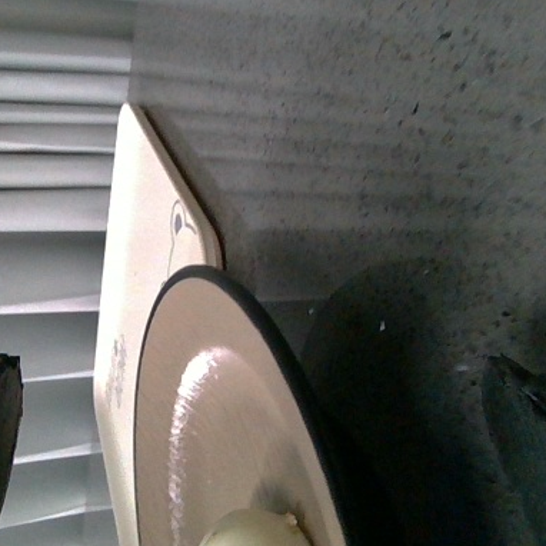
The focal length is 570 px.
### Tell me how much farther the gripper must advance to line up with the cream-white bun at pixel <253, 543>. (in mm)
Roughly 31 millimeters.

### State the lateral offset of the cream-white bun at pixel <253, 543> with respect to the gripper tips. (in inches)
Right by 0.4 inches.

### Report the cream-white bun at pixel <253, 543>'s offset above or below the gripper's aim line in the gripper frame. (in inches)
Down by 3.9 inches.

